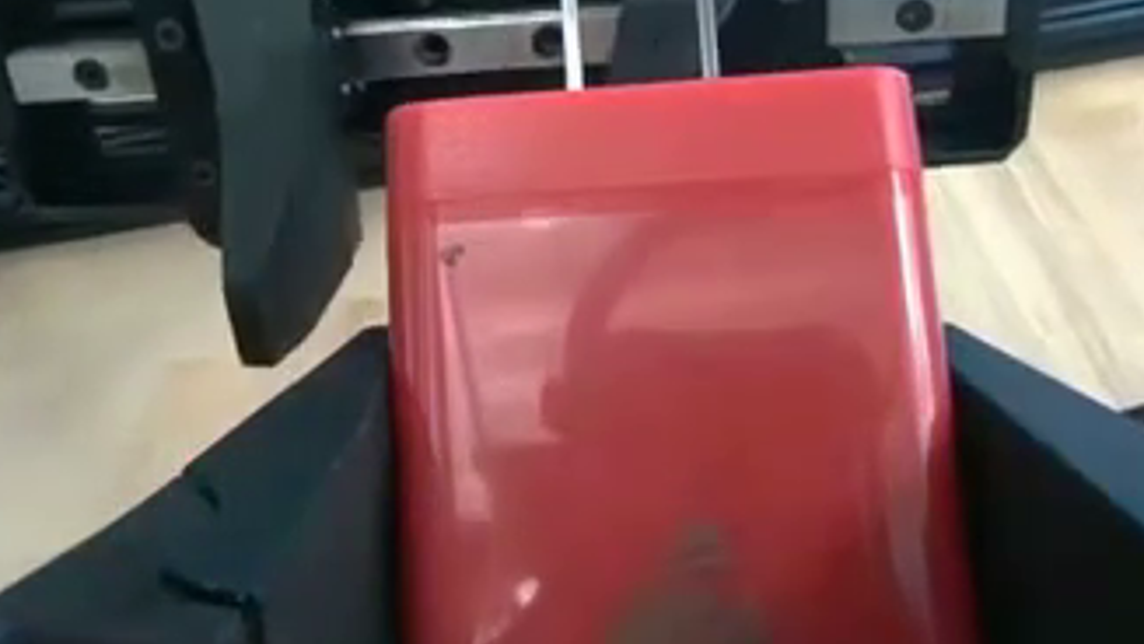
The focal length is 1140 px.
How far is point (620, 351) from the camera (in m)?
0.089
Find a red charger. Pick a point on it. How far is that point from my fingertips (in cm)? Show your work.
Where the fingertips would meet: pixel (681, 372), depth ≈ 10.9 cm
Red charger: pixel (694, 617), depth ≈ 8.5 cm
Forward = object depth - fingertip depth = 8.5 - 10.9 = -2.4 cm
Right of the fingertips ≈ -0.1 cm
Down from the fingertips ≈ 1.5 cm
Straight-line distance = √(forward² + right² + down²) = √((-2.4)² + (-0.1)² + 1.5²) = 2.8 cm
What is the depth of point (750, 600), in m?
0.085
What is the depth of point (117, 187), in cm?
21.3
